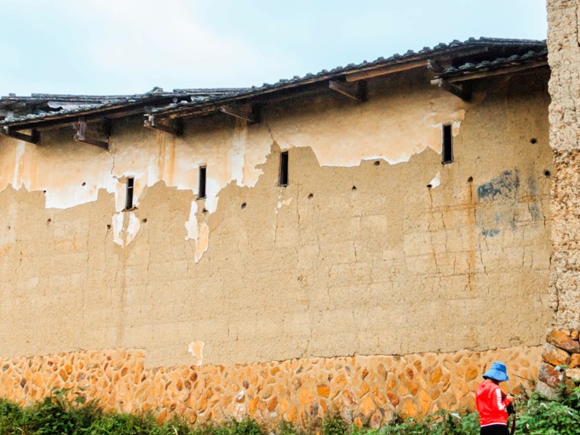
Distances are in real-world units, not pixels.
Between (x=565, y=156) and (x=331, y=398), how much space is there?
5.07 m

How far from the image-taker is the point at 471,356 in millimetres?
12701

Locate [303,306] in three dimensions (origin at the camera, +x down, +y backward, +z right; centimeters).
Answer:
(131, -1471, 22)

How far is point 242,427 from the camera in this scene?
14.6 metres

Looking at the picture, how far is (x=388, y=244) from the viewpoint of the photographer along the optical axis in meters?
13.9

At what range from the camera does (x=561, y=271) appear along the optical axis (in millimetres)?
10847

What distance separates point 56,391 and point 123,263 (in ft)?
7.85

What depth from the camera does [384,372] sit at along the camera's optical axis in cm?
1354

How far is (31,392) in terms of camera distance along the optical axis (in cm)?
1803

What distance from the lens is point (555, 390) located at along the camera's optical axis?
34.1 feet

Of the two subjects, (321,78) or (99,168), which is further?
(99,168)

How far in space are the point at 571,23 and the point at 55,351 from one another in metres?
10.8

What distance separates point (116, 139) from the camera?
17997mm

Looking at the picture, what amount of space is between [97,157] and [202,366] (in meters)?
4.70

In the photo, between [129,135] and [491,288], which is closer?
[491,288]

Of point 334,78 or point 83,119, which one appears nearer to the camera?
point 334,78

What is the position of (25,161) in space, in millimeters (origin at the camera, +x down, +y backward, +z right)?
(-1087, -19487, -4922)

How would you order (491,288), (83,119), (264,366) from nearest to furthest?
(491,288) < (264,366) < (83,119)

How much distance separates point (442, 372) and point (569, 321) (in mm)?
2600

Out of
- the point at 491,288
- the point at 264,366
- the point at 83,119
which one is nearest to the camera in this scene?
the point at 491,288

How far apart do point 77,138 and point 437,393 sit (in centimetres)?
832

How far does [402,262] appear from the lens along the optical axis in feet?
45.0

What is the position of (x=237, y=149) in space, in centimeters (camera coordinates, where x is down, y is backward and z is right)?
(-111, -1623, -84)
